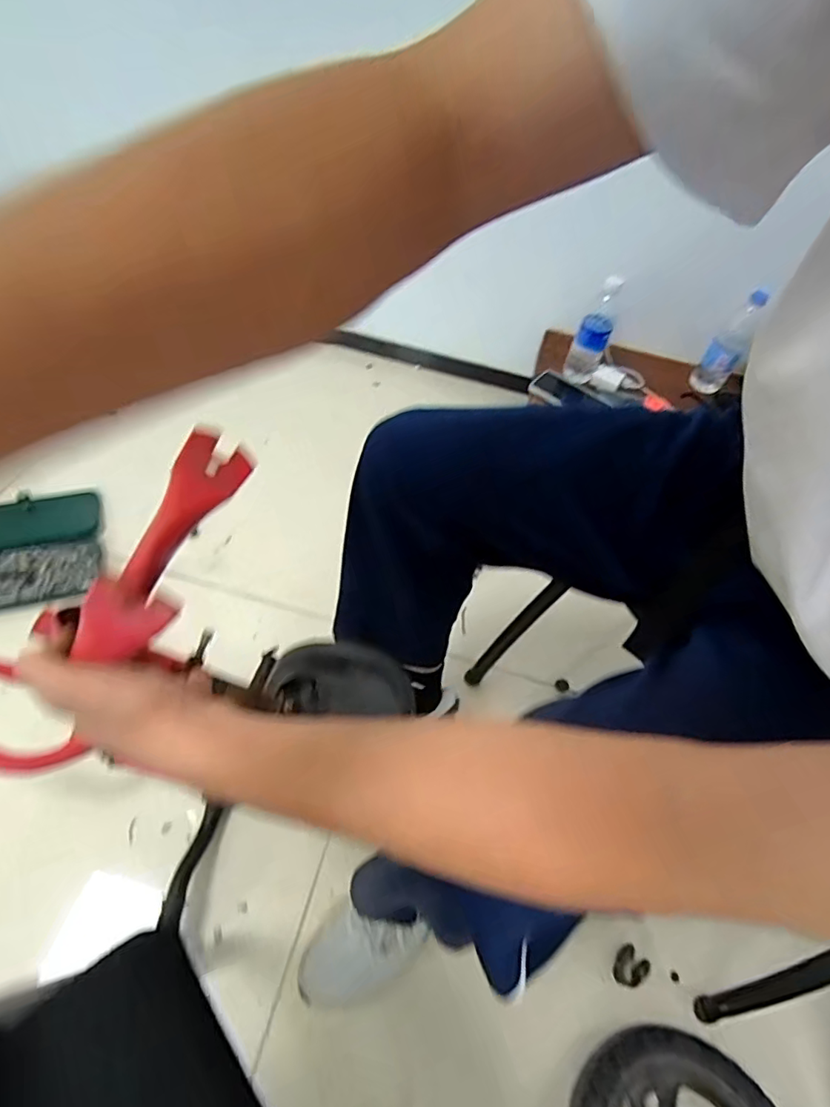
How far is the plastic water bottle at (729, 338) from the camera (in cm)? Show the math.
Opposite edges: (768, 298), (690, 389)
Actual span ≈ 24.6 cm
Apparent span = √((768 - 690)² + (389 - 298)²) = 120 px
Focal length ≈ 540 px
Distance from the camera = focal length · actual span / apparent span = 540 · 24.6 / 120 = 110.7 cm
